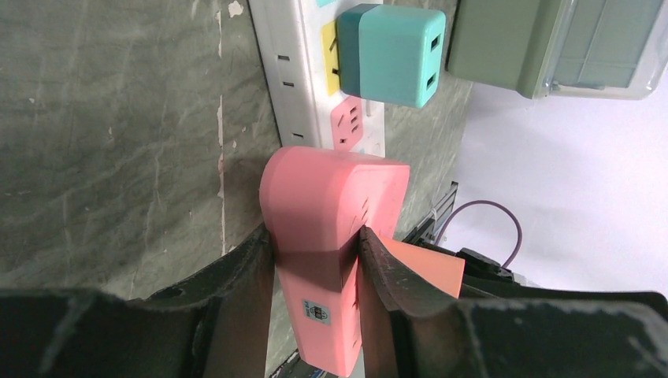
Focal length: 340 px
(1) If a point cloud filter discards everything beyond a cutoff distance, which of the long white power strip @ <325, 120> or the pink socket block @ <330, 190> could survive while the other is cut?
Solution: The pink socket block
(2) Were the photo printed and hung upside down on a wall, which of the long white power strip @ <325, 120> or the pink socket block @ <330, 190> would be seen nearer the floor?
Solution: The long white power strip
